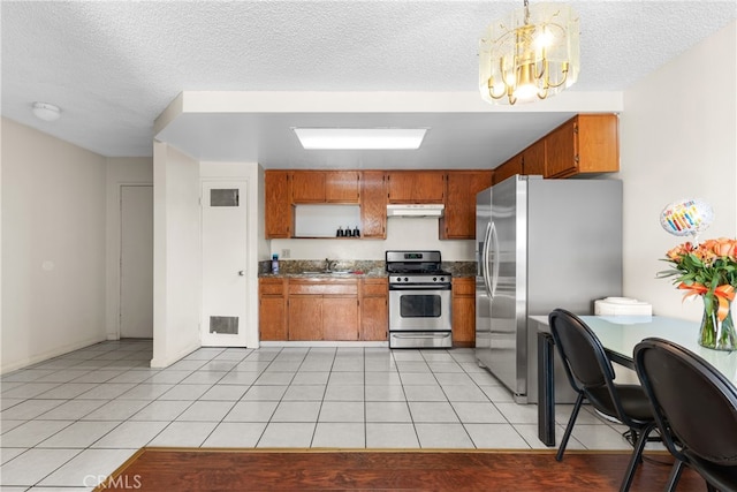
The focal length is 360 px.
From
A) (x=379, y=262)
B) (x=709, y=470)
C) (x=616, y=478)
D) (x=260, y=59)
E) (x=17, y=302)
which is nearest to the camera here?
(x=709, y=470)

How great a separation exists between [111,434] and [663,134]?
4.12 metres

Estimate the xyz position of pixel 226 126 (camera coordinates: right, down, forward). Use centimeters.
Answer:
(-122, -103, 305)

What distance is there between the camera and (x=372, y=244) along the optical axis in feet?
16.4

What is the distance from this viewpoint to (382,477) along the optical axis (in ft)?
6.09

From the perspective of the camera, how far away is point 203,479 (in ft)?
6.04

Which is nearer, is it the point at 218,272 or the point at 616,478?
the point at 616,478

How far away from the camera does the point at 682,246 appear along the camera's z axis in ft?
5.58

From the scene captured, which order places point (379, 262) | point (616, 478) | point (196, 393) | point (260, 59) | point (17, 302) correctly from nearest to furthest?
1. point (616, 478)
2. point (260, 59)
3. point (196, 393)
4. point (17, 302)
5. point (379, 262)

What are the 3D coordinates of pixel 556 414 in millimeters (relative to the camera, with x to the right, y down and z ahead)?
(1388, 1240, 2619)

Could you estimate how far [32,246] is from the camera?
362cm

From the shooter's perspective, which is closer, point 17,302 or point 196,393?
point 196,393

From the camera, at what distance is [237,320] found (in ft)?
14.3

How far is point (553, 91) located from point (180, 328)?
13.2 ft

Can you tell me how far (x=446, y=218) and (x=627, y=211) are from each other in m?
2.21

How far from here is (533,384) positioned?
2764 mm

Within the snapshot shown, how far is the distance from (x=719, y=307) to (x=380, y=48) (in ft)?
7.03

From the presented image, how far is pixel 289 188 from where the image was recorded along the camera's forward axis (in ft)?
15.3

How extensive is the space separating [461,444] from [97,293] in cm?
463

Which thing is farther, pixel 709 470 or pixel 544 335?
pixel 544 335

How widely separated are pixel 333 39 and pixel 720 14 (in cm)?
207

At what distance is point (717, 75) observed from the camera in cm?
202

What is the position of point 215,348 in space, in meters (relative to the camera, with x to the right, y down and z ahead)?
(-1.85, 1.25, 4.32)
